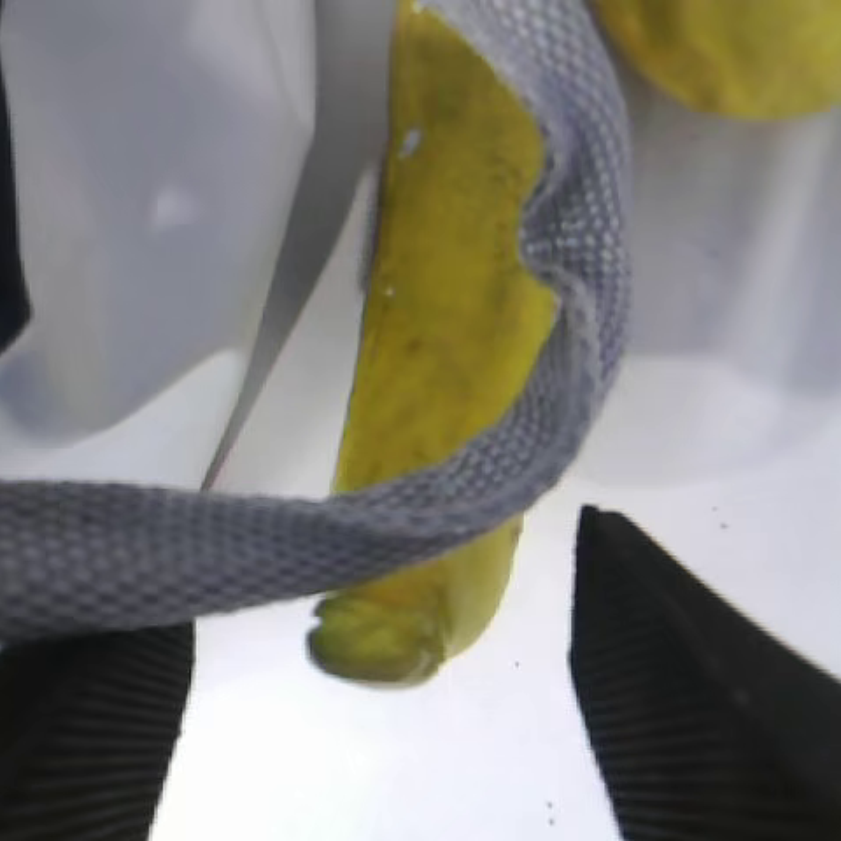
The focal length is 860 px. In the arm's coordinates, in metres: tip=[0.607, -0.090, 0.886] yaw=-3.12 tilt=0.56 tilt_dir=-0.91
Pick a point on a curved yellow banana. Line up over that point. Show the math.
Curved yellow banana: at (757, 60)
Where the gripper would land: (492, 503)
Offset right in the picture ≈ 0.053 m
Offset up in the picture ≈ 0.081 m
Picture right, in the arm's axes = (cos(yaw), sin(yaw)) = (cos(-3.12), sin(-3.12)) = (-1.000, -0.022)
Picture up, in the arm's axes = (-sin(yaw), cos(yaw)) = (0.022, -1.000)
Move = offset right × picture right + offset up × picture up = 0.053 × (-1.000, -0.022) + 0.081 × (0.022, -1.000) = (-0.051, -0.082) m
New position = tip + move = (0.607, -0.090) + (-0.051, -0.082) = (0.556, -0.172) m
Length of the move = √((-0.051)² + (-0.082)²) = 0.097 m
Lined up already (within 0.02 m)? 0.097 ≥ 0.02, so no
